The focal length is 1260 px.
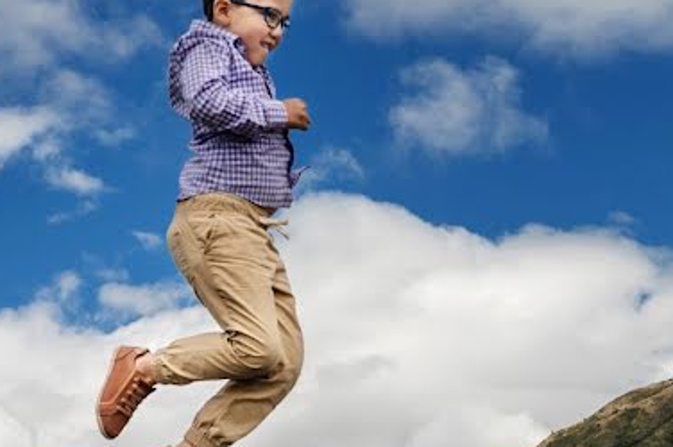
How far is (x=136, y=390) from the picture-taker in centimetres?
559

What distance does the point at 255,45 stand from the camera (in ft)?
19.3

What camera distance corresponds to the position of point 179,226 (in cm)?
567

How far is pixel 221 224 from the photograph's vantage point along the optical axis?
5.60 metres

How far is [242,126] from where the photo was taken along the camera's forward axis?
18.2ft

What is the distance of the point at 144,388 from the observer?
5602mm

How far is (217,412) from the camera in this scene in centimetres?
563

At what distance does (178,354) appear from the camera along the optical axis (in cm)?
552

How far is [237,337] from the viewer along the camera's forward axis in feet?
18.2

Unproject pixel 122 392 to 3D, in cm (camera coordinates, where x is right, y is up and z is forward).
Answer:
(-91, -73, 557)

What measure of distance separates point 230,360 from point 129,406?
495 mm

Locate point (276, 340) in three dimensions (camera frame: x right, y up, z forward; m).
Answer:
(-0.26, -0.51, 5.57)

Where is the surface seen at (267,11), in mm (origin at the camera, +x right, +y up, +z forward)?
(-305, 966, 5916)
